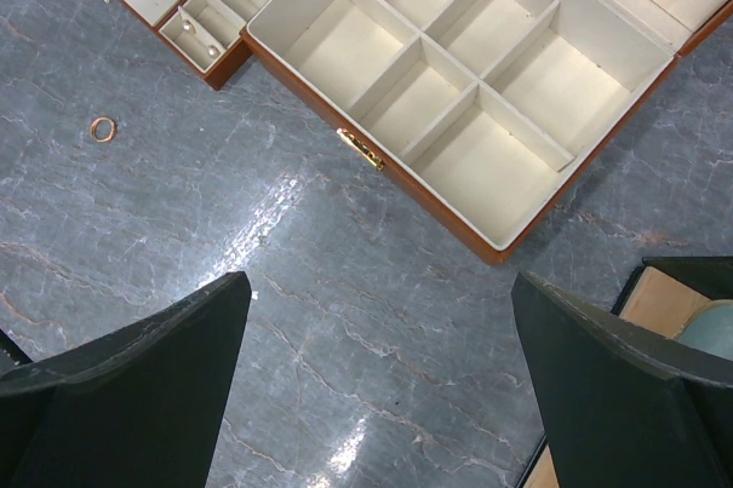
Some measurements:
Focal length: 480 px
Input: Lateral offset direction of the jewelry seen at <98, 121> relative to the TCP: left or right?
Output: left
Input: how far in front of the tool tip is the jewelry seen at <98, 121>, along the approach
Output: approximately 225 mm
